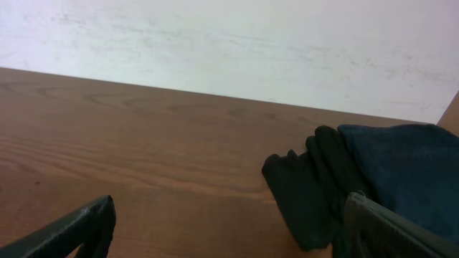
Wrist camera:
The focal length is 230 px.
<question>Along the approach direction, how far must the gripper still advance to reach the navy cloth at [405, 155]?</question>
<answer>about 9.1 in</answer>
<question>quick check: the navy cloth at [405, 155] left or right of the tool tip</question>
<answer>right</answer>
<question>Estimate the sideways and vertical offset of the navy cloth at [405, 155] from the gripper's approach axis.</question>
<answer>right by 10.6 in, then down by 4.4 in</answer>
